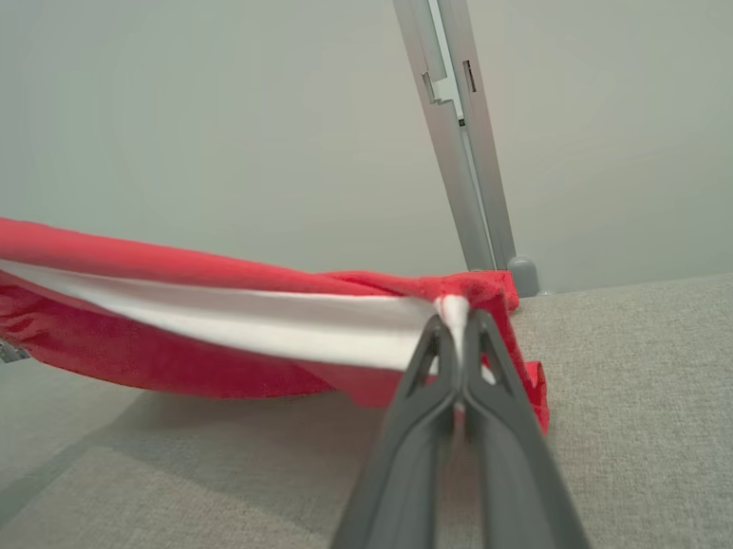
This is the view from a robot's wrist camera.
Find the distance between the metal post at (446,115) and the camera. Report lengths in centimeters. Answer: It's roughly 57cm from the lens.
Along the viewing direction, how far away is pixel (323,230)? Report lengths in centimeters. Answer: It's about 70cm away.
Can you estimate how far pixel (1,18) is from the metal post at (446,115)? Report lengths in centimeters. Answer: Best guess: 61cm.
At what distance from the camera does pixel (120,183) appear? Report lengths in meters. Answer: Maybe 0.78m.
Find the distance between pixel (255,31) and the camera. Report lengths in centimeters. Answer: Around 59cm.
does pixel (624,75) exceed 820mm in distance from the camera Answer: No.
